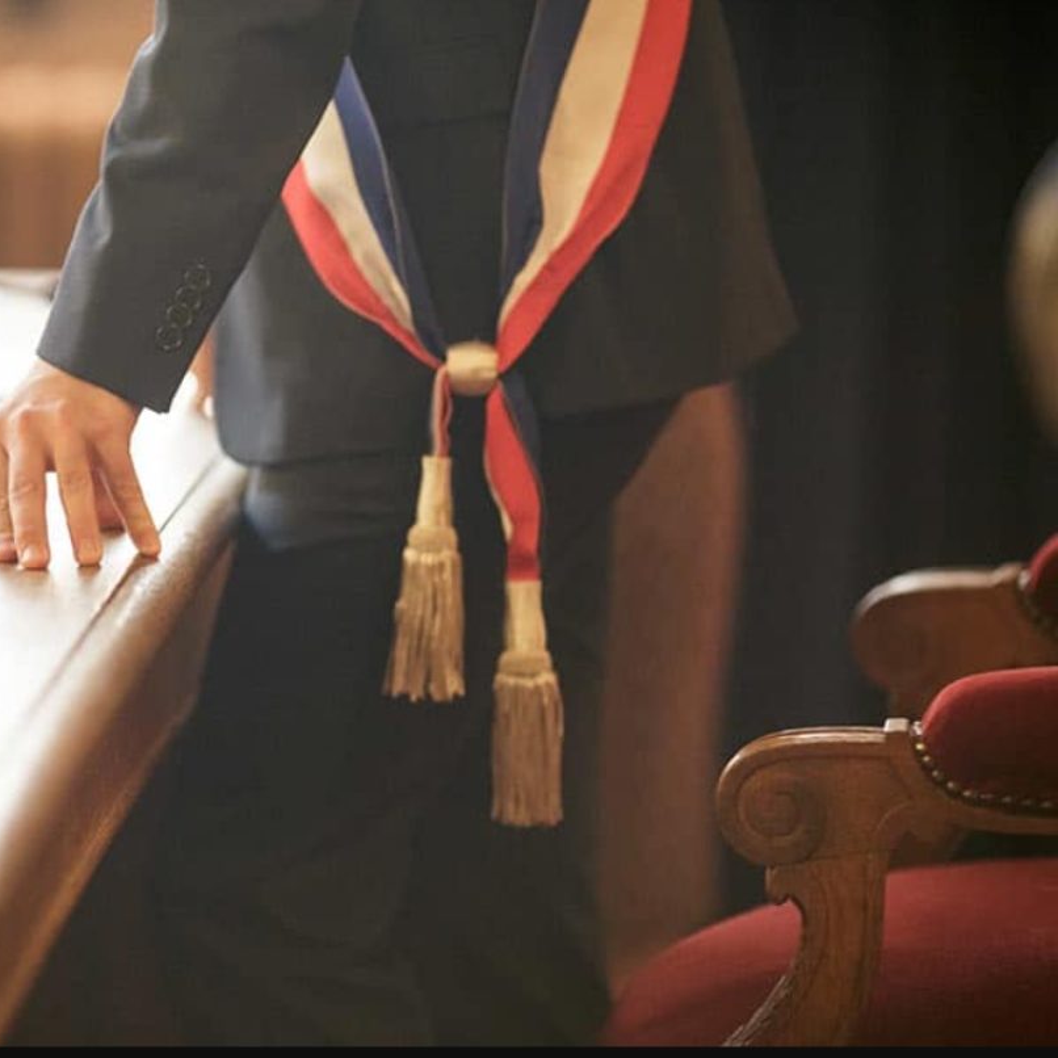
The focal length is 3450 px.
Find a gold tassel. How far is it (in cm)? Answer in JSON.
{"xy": [429, 597], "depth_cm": 227.9}
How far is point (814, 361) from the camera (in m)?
3.082
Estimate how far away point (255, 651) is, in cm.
236.1
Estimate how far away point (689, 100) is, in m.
2.311
